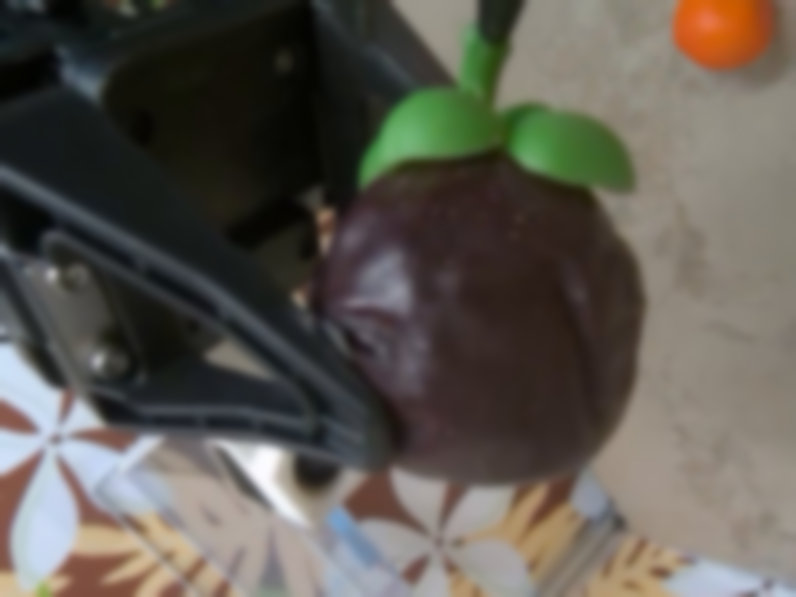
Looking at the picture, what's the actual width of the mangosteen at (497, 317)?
approximately 47 millimeters
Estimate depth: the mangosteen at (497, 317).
approximately 90 millimeters
